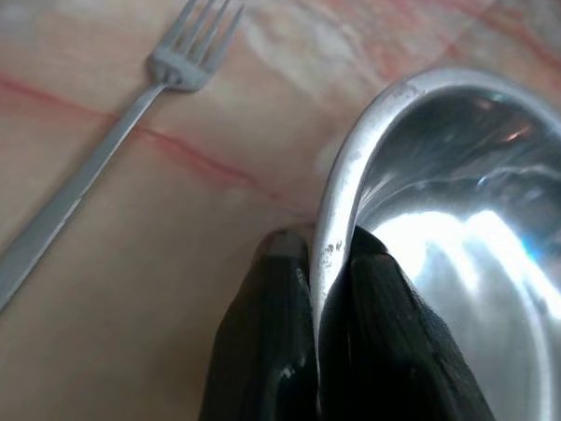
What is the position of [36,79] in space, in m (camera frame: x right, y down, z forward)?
(-0.074, -0.040, 0.116)

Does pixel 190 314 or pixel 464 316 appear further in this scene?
pixel 464 316

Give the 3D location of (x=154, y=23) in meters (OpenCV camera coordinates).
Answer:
(-0.049, -0.072, 0.148)

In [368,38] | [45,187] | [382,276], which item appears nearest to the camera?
[382,276]

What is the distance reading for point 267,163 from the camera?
0.467ft

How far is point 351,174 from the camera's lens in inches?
3.12

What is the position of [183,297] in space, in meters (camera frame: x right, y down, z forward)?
(-0.027, 0.024, 0.105)

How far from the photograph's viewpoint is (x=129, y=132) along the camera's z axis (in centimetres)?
12.1

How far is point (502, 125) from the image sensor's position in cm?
12.9

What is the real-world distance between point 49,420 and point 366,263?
2.98 inches

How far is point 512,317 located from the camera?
0.162 meters

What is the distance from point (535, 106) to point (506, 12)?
1.214 feet

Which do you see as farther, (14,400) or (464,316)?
(464,316)

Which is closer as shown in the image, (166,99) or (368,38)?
(166,99)

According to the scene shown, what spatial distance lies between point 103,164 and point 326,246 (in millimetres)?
75

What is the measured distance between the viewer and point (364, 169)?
0.082 meters

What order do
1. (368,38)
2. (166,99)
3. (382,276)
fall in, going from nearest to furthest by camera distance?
(382,276), (166,99), (368,38)

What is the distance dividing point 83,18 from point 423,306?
0.145 m

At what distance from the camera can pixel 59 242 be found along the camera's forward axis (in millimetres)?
97

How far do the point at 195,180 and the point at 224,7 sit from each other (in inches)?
3.34

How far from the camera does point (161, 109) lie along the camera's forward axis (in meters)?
0.131

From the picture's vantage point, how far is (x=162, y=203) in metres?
0.116
